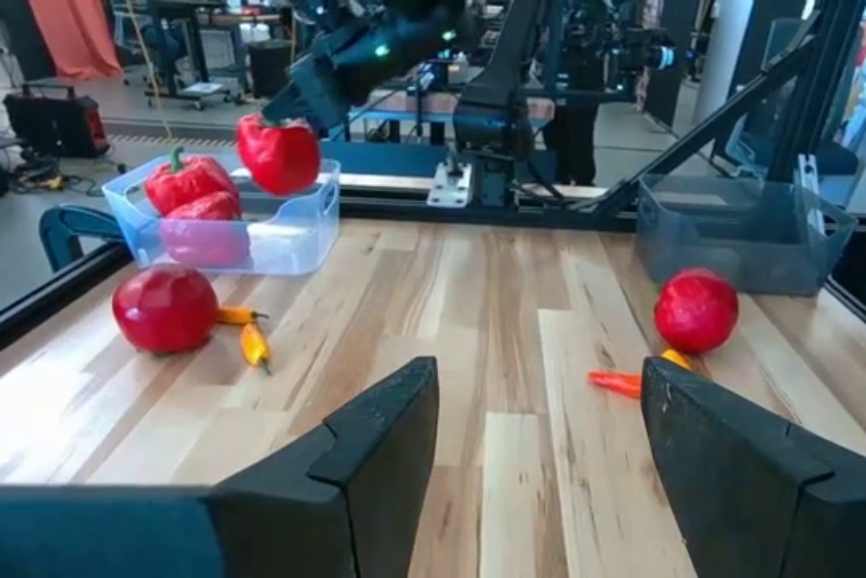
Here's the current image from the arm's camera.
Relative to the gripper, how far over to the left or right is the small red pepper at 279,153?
It comes to 0.213 m left.
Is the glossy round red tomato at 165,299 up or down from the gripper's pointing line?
To aim directly at the glossy round red tomato at 165,299, the end effector must shift, in its own frame, down.
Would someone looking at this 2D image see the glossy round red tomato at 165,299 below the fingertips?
No.
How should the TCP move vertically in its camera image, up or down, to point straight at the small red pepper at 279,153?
Direction: up.
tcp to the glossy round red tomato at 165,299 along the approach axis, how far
Close to 0.249 m.
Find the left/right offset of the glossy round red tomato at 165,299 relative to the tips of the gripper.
Roughly 0.250 m left for the glossy round red tomato at 165,299.
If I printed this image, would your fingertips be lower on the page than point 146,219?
Yes.
